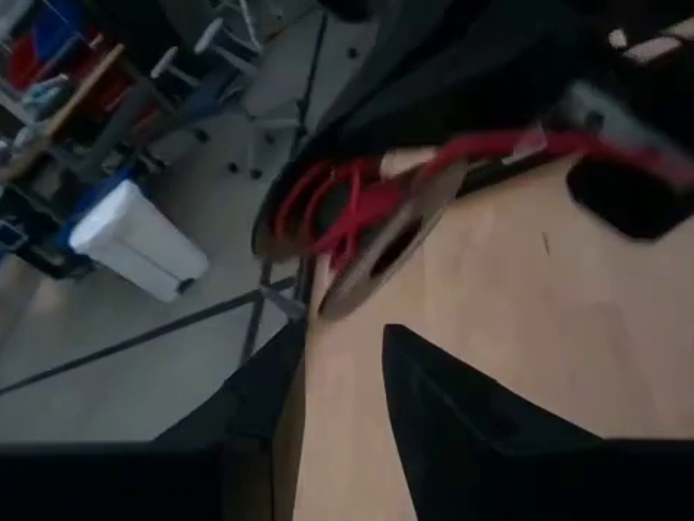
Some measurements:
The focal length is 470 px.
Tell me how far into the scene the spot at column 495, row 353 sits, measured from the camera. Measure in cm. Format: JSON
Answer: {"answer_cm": 43.9}
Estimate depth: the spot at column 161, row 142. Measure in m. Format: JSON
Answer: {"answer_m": 4.516}
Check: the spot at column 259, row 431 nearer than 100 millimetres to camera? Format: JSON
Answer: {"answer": true}
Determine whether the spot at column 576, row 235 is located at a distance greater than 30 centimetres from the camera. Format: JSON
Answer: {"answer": true}
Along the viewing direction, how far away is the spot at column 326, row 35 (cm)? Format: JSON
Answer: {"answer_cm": 372.3}
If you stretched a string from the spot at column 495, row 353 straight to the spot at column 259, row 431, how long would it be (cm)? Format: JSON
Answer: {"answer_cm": 41.2}
